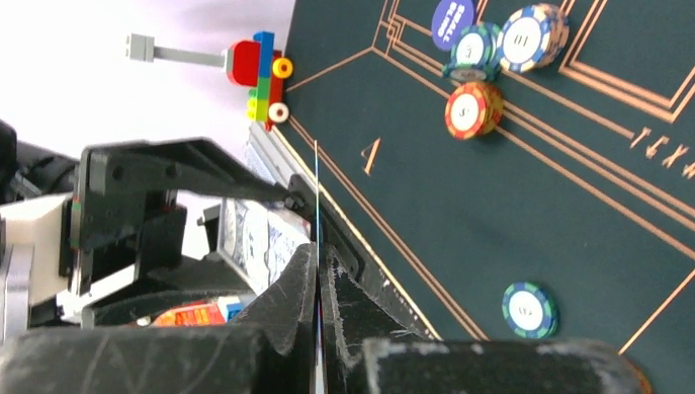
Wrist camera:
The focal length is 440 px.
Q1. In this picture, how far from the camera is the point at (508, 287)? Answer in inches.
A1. Somewhere near 13.1 inches.

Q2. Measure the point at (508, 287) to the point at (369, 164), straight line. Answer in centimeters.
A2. I'd say 21.1 centimeters.

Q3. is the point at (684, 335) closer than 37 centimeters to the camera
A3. Yep

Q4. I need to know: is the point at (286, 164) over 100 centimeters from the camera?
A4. Nope

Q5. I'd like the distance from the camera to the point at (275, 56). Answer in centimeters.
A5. It's roughly 63.9 centimeters from the lens.

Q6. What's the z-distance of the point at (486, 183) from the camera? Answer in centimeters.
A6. Maybe 35.9 centimeters.

